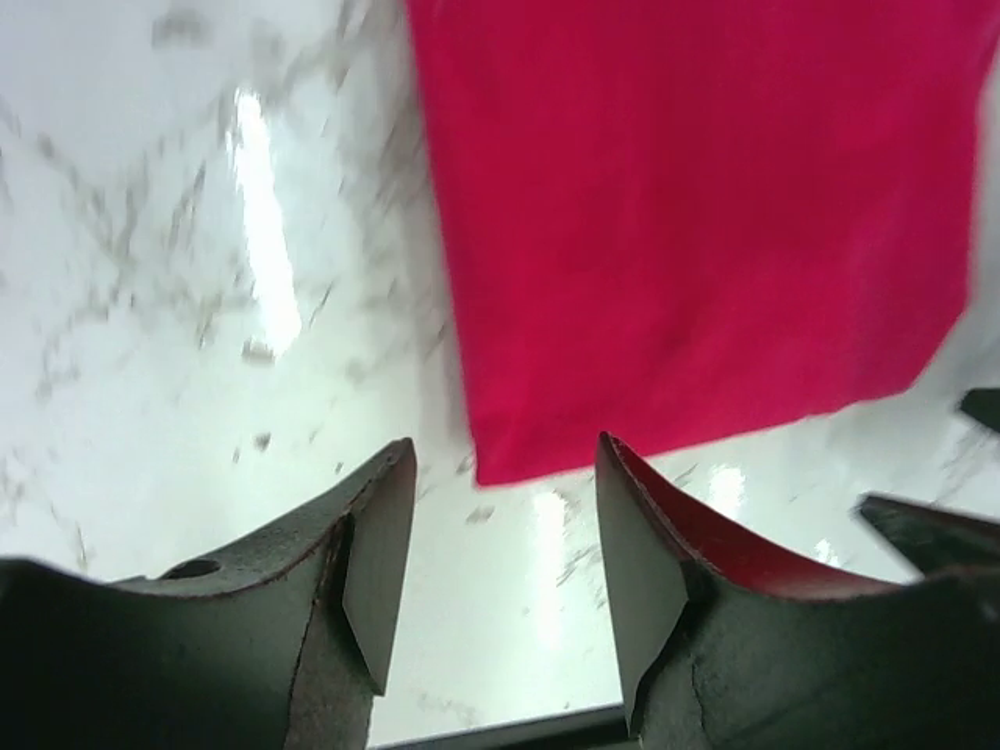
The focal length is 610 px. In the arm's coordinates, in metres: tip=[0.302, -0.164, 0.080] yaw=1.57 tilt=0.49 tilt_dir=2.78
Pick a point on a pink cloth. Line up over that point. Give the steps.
Pink cloth: at (707, 199)
Going straight down, the gripper lands at: (472, 367)
Offset right in the image ≈ 0.078 m
Offset up in the image ≈ 0.049 m
Image right, in the arm's axes = (cos(yaw), sin(yaw)) = (cos(1.57), sin(1.57)) = (0.001, 1.000)
Image up, in the arm's axes = (-sin(yaw), cos(yaw)) = (-1.000, 0.001)
Move = offset right * image right + offset up * image up = 0.078 * (0.001, 1.000) + 0.049 * (-1.000, 0.001) = (-0.049, 0.078) m
New position = tip + move = (0.302, -0.164) + (-0.049, 0.078) = (0.253, -0.086) m
Distance to move = sqrt((-0.049)^2 + 0.078^2) = 0.092 m
Lined up already (within 0.02 m)? 0.092 >= 0.02, so no
